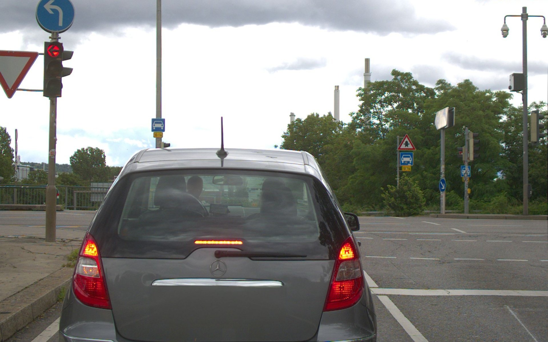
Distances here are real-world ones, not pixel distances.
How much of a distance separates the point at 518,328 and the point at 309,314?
14.9 ft

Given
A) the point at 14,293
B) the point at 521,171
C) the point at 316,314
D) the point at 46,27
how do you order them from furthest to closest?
the point at 521,171 > the point at 46,27 > the point at 14,293 > the point at 316,314

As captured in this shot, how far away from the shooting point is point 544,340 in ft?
27.7

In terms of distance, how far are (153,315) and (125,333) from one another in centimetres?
18

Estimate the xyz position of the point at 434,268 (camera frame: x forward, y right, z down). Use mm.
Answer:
(14451, 2399, 1477)

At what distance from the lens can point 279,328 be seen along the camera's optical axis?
199 inches

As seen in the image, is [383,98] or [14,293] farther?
[383,98]

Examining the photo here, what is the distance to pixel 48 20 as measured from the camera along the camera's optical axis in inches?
600

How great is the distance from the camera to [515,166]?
53411mm

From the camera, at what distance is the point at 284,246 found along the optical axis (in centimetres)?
539

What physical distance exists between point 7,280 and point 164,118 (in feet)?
109

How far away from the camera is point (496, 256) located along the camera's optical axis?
1642 cm

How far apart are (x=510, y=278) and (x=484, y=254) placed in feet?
12.9

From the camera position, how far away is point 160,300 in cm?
503

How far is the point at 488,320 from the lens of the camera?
948 centimetres

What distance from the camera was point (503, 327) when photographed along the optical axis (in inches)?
356

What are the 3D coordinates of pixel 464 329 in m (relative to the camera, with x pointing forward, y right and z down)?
(8.94, 1.76, 1.48)

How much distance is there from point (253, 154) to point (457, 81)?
186 ft

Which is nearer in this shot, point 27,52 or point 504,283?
point 504,283

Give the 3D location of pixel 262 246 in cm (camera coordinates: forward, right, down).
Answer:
(542, -5, 44)

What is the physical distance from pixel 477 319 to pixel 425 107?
2503 inches

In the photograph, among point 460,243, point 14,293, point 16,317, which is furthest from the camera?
point 460,243
